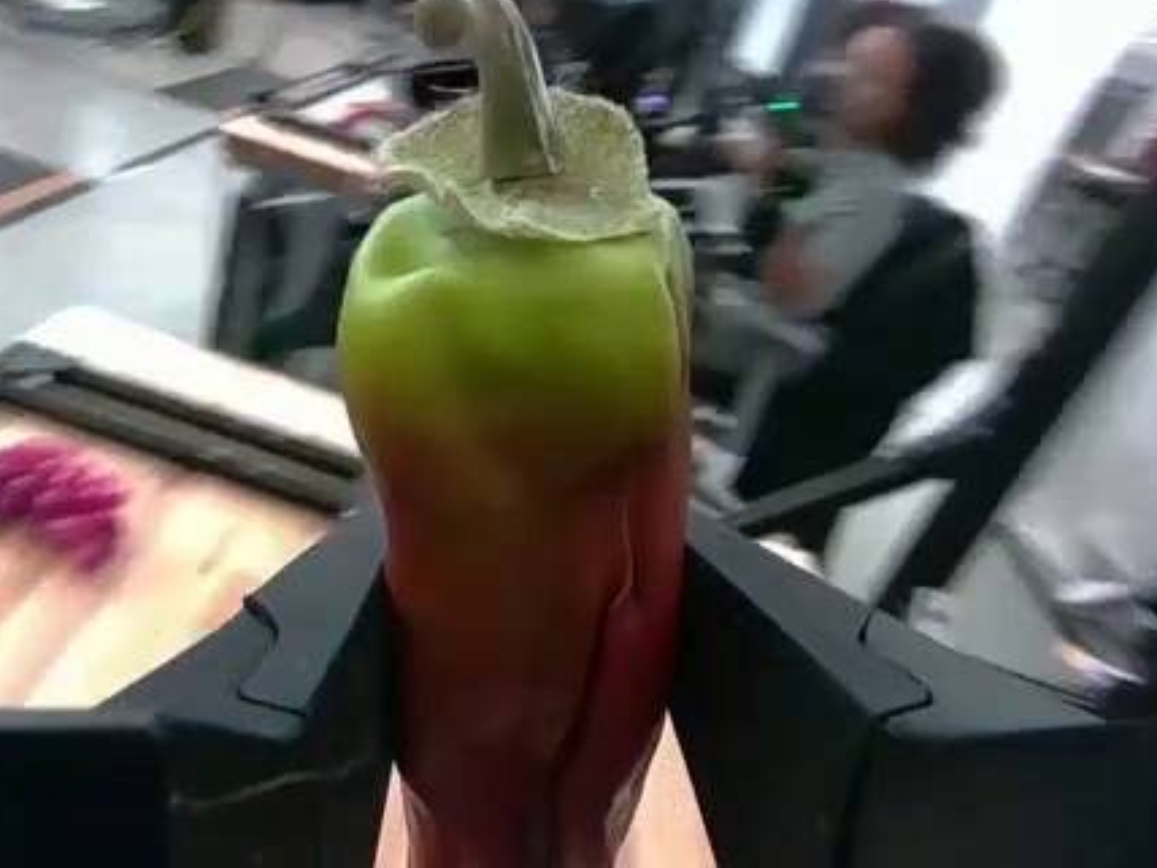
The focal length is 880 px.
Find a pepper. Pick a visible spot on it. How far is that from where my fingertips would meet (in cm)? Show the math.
Where the fingertips would meet: at (543, 541), depth ≈ 11.0 cm
Pepper: at (520, 479), depth ≈ 7.9 cm
Ahead = object depth - fingertip depth = 7.9 - 11.0 = -3.1 cm
Right of the fingertips ≈ -0.5 cm
Down from the fingertips ≈ -1.1 cm
Total distance = √(ahead² + right² + down²) = √((-3.1)² + (-0.5)² + (-1.1)²) = 3.3 cm
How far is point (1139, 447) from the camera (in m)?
2.49
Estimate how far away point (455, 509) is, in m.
0.08
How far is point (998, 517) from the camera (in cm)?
60.4
